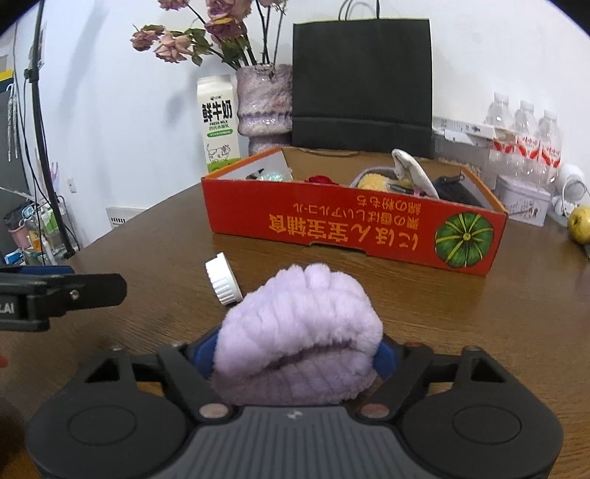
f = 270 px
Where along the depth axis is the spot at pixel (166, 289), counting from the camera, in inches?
The depth is 9.3 inches.
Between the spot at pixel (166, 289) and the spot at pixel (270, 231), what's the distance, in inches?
4.9 inches
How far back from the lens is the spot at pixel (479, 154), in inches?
Maybe 14.2 inches.
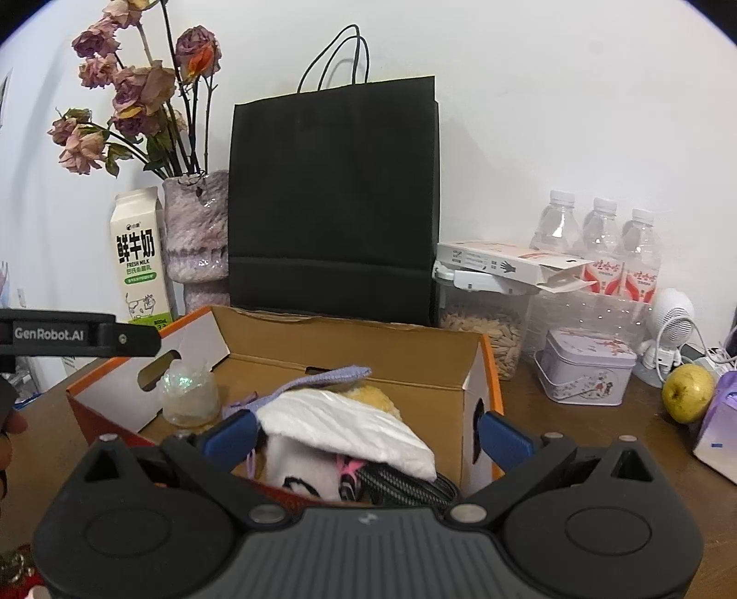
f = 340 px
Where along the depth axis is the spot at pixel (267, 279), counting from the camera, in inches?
The depth is 15.5 inches.
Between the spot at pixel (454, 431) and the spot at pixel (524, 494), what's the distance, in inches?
9.7 inches
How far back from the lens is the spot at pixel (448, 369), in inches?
Maybe 13.6 inches.
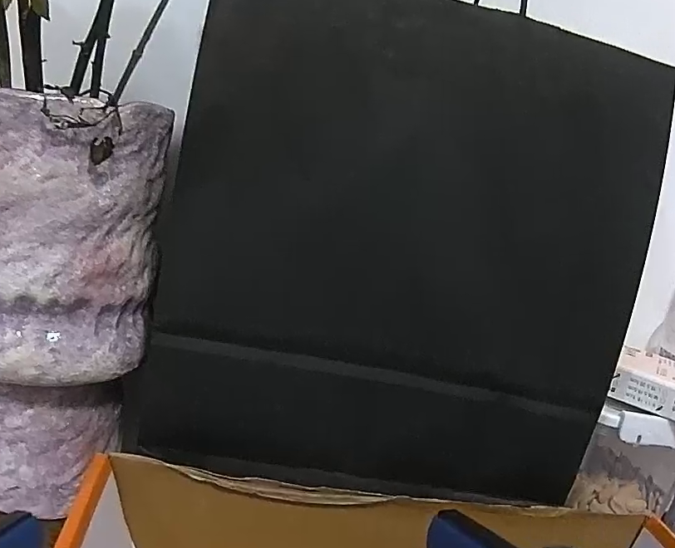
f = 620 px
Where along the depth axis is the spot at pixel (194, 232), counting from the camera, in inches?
The depth is 11.6 inches.
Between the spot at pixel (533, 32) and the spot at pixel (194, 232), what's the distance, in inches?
7.9 inches
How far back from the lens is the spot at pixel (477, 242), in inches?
Maybe 12.1 inches.
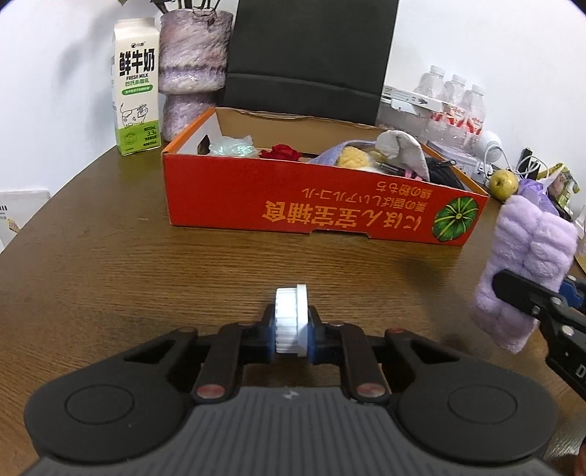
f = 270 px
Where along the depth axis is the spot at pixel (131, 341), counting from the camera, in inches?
The depth is 5.5 inches.
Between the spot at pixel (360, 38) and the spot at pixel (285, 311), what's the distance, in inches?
16.4 inches
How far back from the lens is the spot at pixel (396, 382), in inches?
Maybe 3.0 inches.
